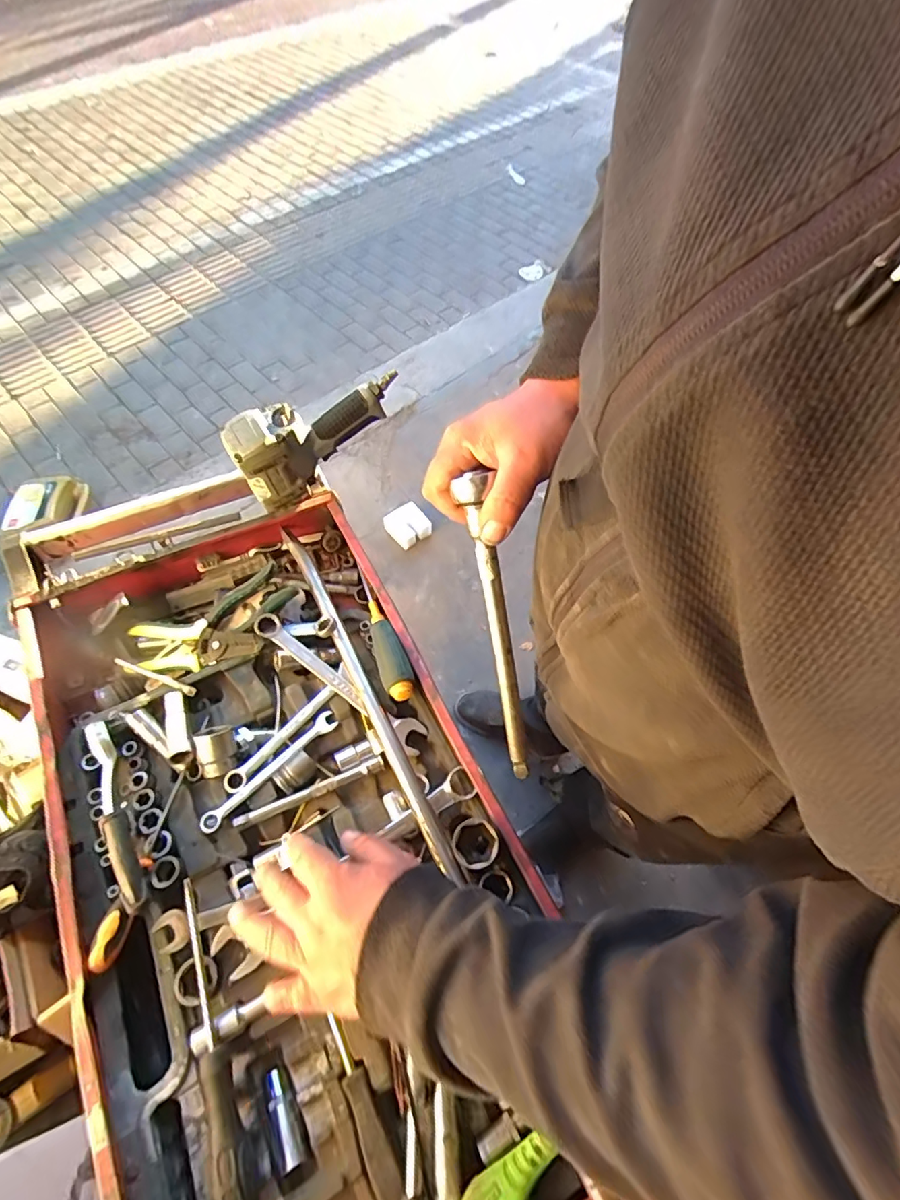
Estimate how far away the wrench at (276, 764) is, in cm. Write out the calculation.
Opposite edges: (201, 831), (334, 715)
Actual size across the view ≈ 18.0 cm
Size in the image = √((334 - 201)² + (831 - 715)²) = 176 px
Focal length ≈ 530 px
Depth = focal length × actual size / size in the image = 530 × 18.0 / 176 = 54.2 cm
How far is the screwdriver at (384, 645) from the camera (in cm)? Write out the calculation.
Opposite edges: (363, 573), (405, 702)
Actual size across the view ≈ 15.5 cm
Size in the image = √((405 - 363)² + (702 - 573)²) = 136 px
Depth = focal length × actual size / size in the image = 530 × 15.5 / 136 = 60.4 cm
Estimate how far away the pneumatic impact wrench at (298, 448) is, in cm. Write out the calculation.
Opposite edges: (241, 474), (396, 373)
Actual size across the view ≈ 23.1 cm
Size in the image = √((396 - 241)² + (474 - 373)²) = 185 px
Depth = focal length × actual size / size in the image = 530 × 23.1 / 185 = 66.2 cm
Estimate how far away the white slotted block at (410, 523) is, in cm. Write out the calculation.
Opposite edges: (389, 536), (425, 513)
Actual size across the view ≈ 12.9 cm
Size in the image = √((425 - 389)² + (536 - 513)²) = 43 px
Depth = focal length × actual size / size in the image = 530 × 12.9 / 43 = 159.0 cm
